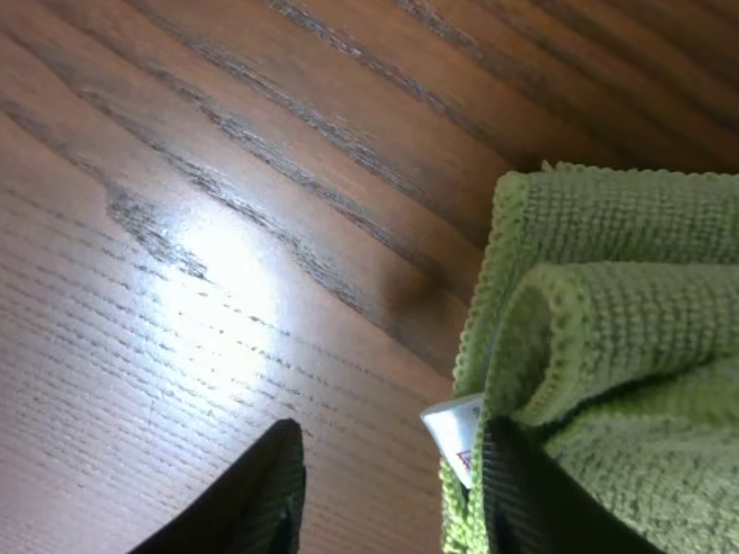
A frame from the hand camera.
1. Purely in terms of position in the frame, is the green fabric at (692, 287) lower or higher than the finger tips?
Higher.
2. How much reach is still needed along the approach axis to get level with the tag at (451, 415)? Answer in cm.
0.7
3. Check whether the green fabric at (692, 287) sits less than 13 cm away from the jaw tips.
Yes.
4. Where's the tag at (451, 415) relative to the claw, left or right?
right
